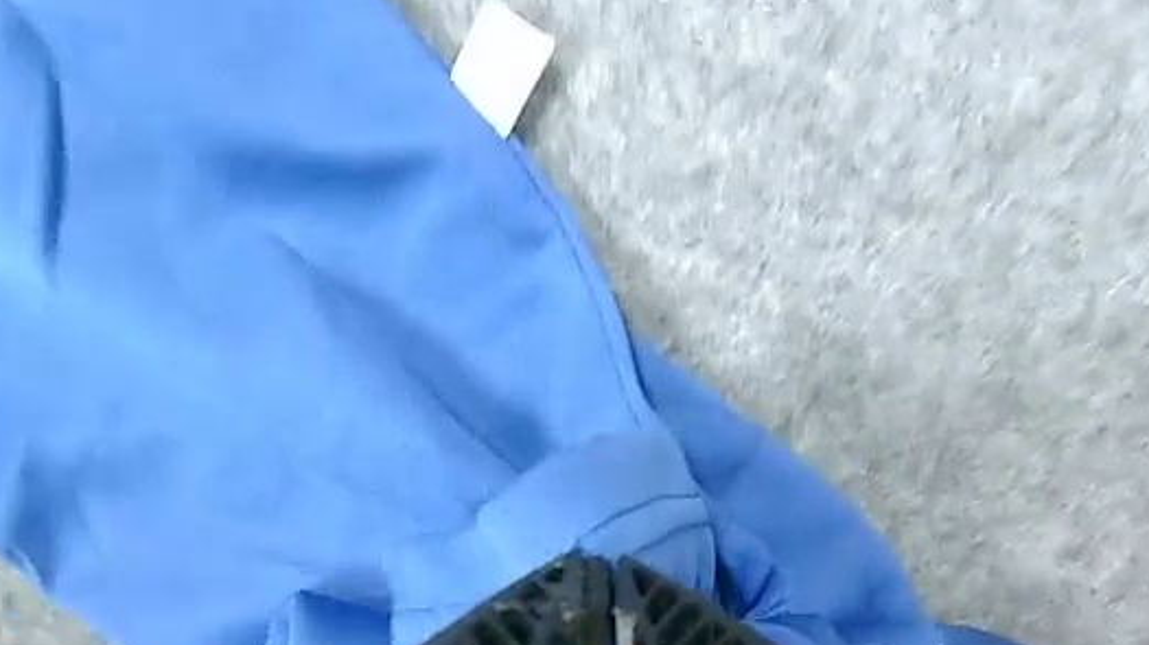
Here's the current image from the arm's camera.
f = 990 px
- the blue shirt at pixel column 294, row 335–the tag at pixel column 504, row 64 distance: 63 millimeters.
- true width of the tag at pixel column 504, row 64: 15 millimeters.
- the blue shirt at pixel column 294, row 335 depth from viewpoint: 186 millimeters.
